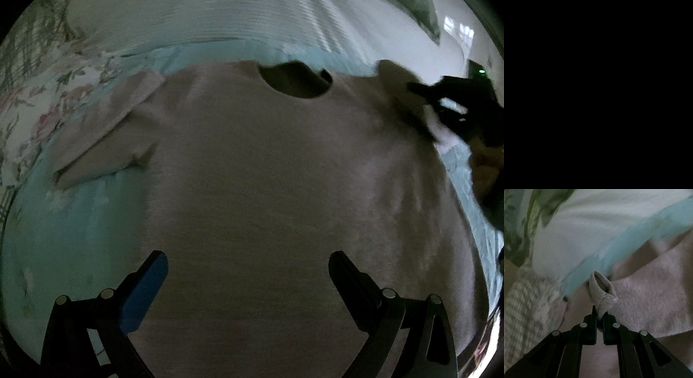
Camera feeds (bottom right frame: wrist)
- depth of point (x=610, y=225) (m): 0.28
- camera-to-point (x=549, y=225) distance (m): 0.30
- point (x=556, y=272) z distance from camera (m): 0.60
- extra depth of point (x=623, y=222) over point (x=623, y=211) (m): 0.04
